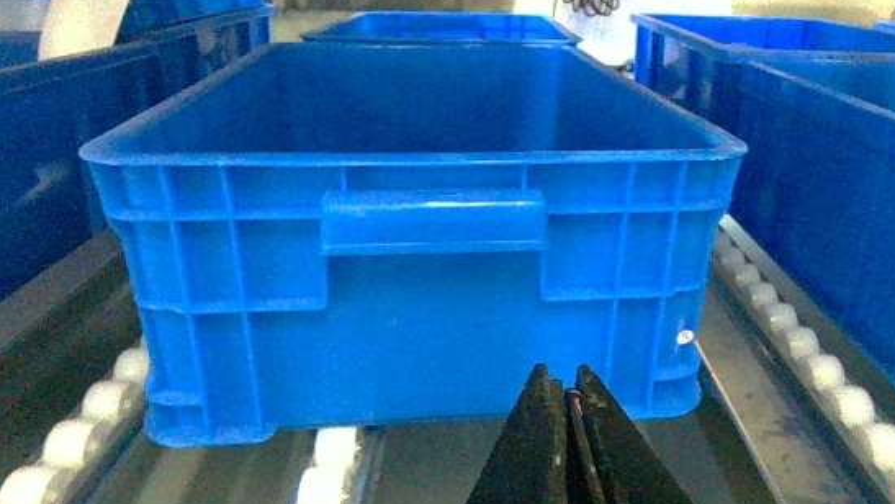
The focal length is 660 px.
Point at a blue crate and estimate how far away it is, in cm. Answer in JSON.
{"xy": [367, 231], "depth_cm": 30.0}
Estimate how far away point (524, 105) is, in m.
0.73
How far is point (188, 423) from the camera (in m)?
0.34
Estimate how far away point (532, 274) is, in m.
0.33
